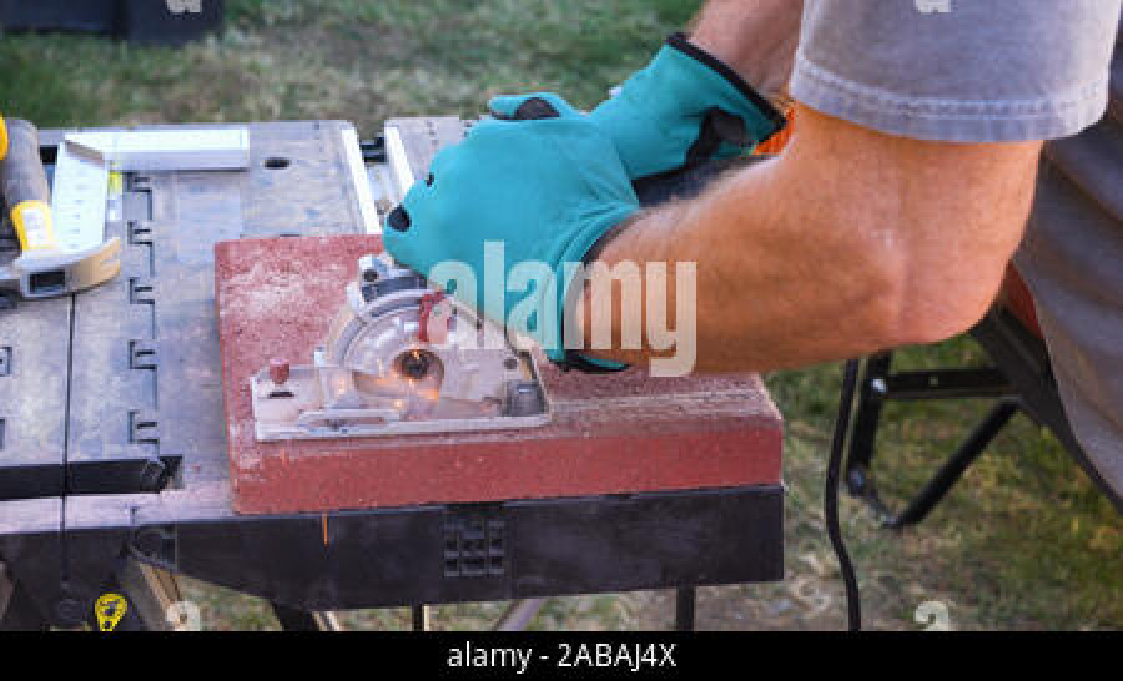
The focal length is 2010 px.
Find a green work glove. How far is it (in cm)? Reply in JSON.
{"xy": [682, 113], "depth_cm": 121.9}
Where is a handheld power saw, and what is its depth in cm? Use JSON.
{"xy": [400, 345], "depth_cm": 115.9}
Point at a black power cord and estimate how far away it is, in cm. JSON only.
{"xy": [834, 495], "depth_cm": 142.5}
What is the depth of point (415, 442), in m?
1.150
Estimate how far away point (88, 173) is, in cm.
147.5
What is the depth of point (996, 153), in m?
0.917
